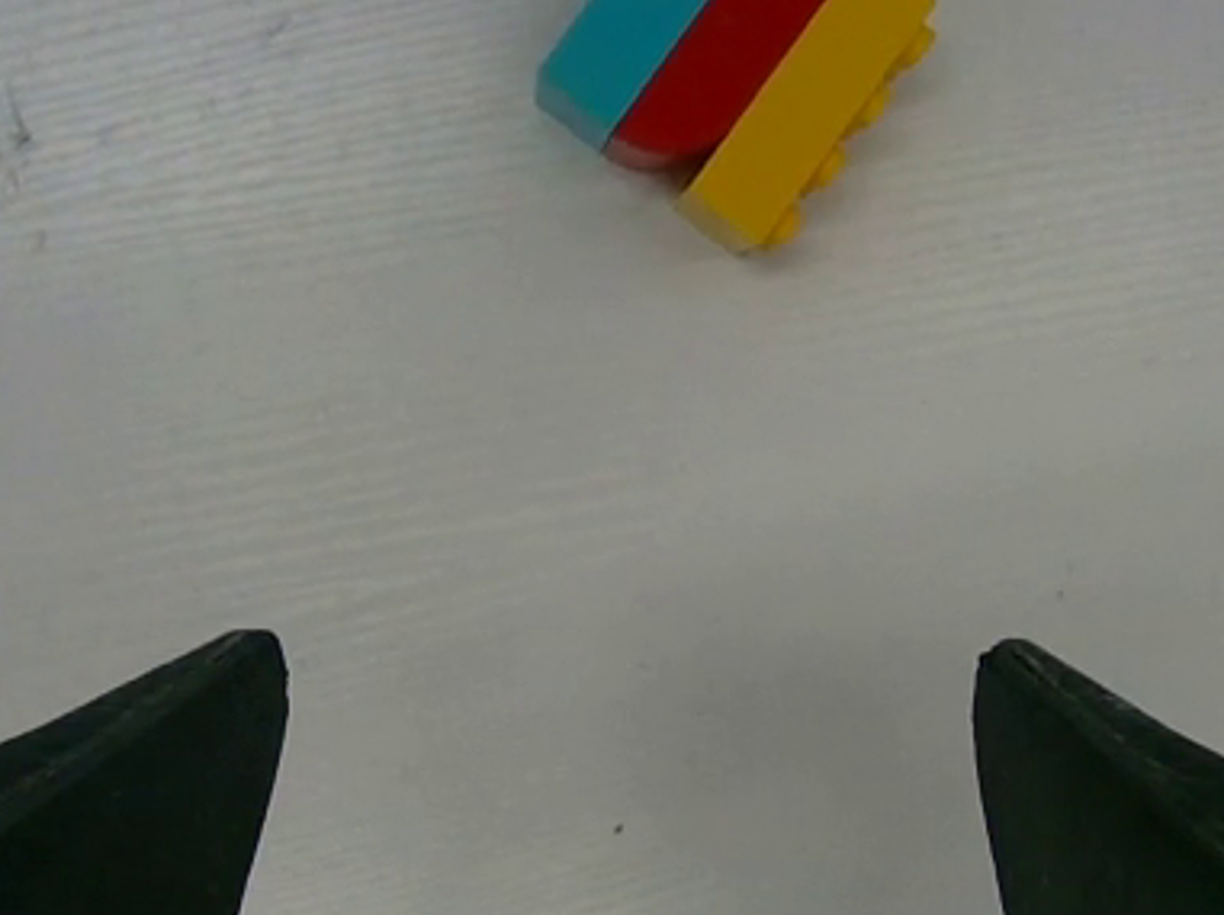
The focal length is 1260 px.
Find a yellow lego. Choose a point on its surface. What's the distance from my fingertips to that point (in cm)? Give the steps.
Where the fingertips would meet: at (619, 663), depth: about 14.9 cm
Yellow lego: at (830, 85), depth: about 25.6 cm
Forward = object depth - fingertip depth = 25.6 - 14.9 = 10.7 cm
Right of the fingertips: about 3.9 cm
Down from the fingertips: about -10.6 cm
Straight-line distance = sqrt(forward^2 + right^2 + down^2) = sqrt(10.7^2 + 3.9^2 + (-10.6)^2) = 15.6 cm
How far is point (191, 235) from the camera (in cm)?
27.5
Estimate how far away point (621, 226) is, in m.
0.285
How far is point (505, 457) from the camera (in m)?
0.289
